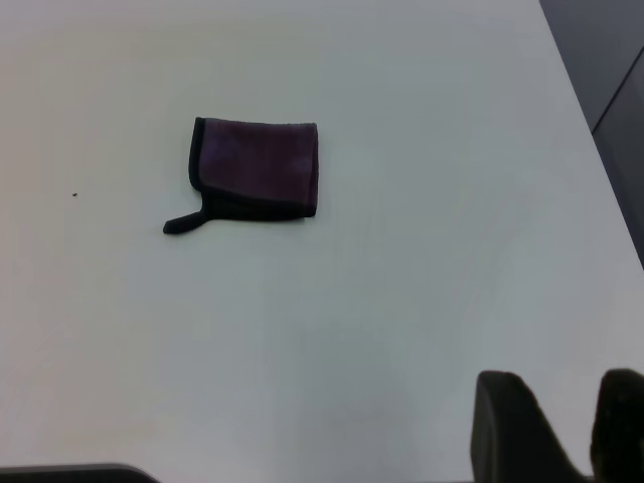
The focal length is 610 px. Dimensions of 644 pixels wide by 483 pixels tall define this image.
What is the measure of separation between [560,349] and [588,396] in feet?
0.137

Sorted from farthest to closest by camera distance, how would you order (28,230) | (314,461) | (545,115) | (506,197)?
(545,115) → (506,197) → (28,230) → (314,461)

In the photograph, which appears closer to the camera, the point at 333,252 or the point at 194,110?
the point at 333,252

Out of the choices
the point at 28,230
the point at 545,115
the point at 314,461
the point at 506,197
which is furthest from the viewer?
the point at 545,115

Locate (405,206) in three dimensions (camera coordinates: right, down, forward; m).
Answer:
(0.084, -0.038, 0.580)

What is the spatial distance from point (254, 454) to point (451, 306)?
0.205 meters

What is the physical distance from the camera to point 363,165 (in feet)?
1.980

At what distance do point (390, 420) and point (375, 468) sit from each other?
3.8cm

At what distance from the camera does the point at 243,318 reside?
0.509m

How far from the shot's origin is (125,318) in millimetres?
503

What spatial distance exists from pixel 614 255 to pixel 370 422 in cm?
28.0

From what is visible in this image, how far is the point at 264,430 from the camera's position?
0.462 m

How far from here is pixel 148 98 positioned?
632 mm

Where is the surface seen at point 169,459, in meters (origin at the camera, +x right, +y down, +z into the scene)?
(-0.107, 0.155, 0.448)

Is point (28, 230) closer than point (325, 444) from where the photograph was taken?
No

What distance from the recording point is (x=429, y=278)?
0.540 m

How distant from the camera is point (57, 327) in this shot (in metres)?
0.495

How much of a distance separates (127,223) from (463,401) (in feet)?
1.068

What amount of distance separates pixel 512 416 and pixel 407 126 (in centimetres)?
55.7

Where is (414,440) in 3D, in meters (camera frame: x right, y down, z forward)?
(0.074, 0.147, 0.465)

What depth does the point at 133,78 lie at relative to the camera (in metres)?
0.645

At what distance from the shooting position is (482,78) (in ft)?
2.225

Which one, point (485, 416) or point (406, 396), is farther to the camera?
point (406, 396)
